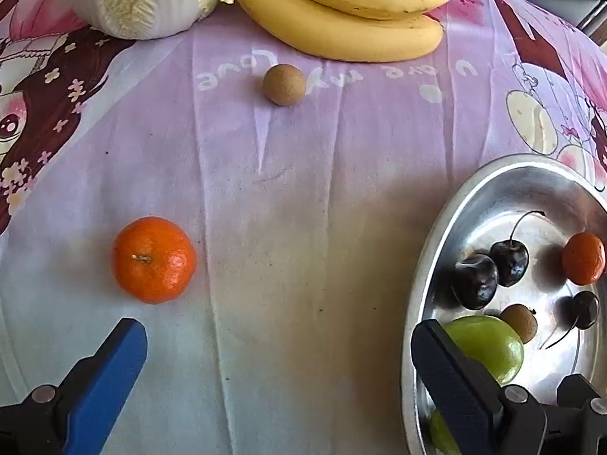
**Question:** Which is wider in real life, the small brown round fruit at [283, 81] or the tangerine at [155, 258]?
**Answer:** The tangerine

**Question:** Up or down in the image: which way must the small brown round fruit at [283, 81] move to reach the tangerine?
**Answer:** Down

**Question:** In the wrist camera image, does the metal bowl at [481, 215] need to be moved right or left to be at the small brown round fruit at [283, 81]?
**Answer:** Left

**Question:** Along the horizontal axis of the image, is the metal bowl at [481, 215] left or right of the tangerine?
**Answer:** Right

